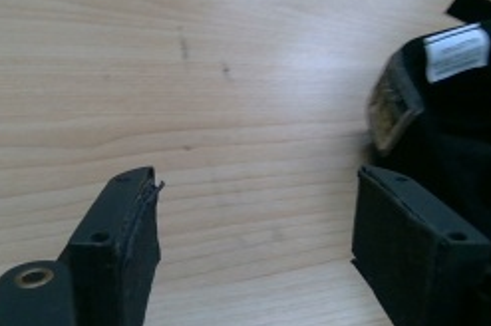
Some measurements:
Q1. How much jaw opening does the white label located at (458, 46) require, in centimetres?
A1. Just about 1.8 centimetres.

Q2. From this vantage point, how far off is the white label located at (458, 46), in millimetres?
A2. It's roughly 175 millimetres from the lens.

